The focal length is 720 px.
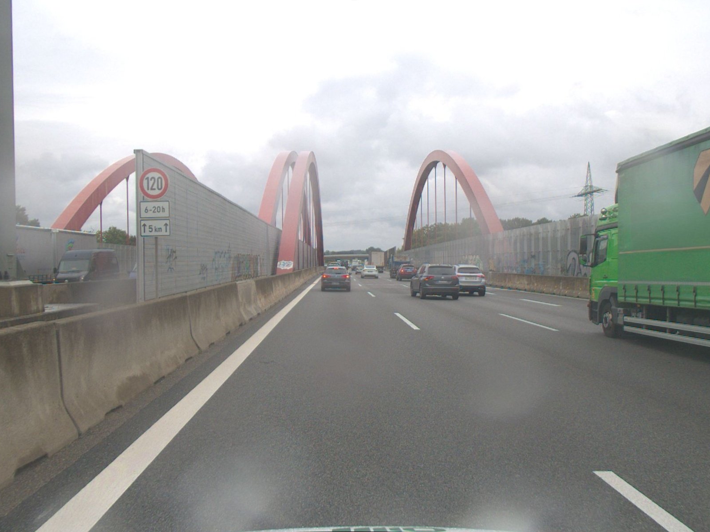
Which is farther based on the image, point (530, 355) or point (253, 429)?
point (530, 355)

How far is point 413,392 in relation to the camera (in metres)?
8.87

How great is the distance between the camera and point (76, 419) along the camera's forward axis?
6365mm

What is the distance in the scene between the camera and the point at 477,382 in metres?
9.58

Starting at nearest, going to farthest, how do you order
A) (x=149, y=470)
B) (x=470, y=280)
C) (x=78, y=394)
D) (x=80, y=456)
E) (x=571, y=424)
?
(x=149, y=470) < (x=80, y=456) < (x=78, y=394) < (x=571, y=424) < (x=470, y=280)

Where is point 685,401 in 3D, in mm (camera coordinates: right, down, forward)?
(3864, 1511, 8395)

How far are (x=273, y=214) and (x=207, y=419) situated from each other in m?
63.4

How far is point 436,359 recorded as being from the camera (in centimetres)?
1180

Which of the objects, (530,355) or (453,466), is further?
(530,355)

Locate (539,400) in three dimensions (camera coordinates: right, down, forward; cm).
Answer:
(213, 149, 829)

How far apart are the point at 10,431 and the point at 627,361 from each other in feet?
32.3

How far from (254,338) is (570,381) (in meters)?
7.13

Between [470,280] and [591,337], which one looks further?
[470,280]

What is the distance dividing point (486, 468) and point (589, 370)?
5.89 meters

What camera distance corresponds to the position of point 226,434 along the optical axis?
643 centimetres

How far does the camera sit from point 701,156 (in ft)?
40.0

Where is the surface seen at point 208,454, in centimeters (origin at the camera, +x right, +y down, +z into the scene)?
(-120, 147, 587)

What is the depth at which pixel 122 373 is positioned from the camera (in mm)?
8019

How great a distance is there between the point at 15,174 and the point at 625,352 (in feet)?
41.3

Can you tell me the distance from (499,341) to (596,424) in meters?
7.93

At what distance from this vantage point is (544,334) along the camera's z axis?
16578 millimetres

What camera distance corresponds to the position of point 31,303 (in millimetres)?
14601

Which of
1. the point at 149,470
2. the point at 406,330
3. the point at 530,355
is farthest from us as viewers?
the point at 406,330
